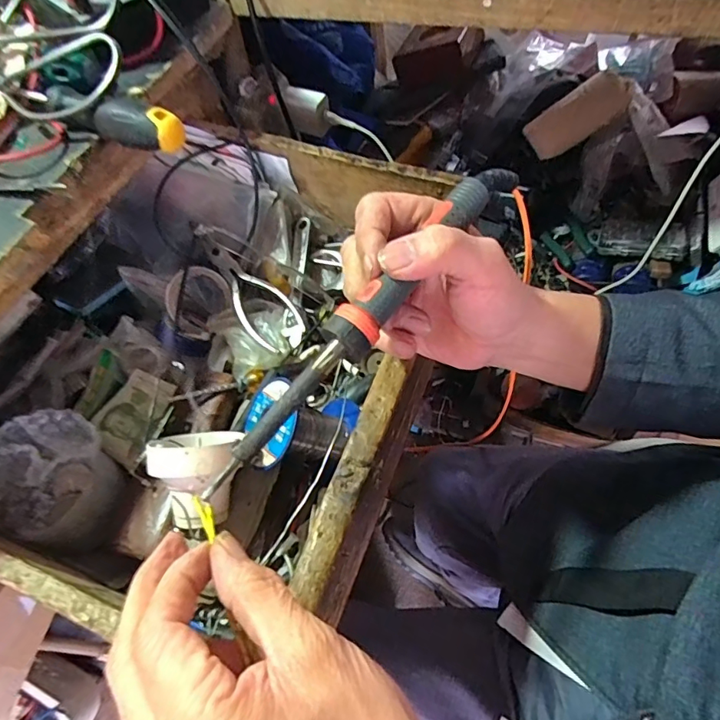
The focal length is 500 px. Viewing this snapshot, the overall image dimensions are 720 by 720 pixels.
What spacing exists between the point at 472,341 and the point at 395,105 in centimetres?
68.0

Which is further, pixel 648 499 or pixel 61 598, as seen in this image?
pixel 648 499

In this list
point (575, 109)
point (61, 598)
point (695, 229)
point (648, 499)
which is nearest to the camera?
point (61, 598)

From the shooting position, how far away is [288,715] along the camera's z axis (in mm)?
163

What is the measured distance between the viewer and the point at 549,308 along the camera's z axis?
0.988 ft

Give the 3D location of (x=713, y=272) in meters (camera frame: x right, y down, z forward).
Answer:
(0.430, -0.106, 0.610)

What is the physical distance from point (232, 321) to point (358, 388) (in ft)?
0.41

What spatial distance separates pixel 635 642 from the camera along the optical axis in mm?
338

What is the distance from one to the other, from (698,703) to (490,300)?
232mm

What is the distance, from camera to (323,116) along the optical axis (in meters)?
0.54

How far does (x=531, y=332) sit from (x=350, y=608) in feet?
1.03

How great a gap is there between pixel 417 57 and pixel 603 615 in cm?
78.8

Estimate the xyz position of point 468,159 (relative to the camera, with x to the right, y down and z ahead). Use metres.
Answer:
(0.168, -0.310, 0.774)

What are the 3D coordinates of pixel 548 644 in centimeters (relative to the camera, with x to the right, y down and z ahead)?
(14.5, 21.9, 38.5)

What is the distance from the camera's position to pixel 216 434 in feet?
1.19

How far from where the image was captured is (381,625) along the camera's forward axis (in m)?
0.45

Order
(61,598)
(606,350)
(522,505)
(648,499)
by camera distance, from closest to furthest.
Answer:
(61,598), (606,350), (648,499), (522,505)

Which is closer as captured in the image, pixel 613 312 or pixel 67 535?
pixel 613 312

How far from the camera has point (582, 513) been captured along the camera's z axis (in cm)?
45.3

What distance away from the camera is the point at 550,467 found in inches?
19.51

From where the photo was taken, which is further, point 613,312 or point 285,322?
point 285,322

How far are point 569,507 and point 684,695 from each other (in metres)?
0.21

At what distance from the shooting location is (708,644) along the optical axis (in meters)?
0.27
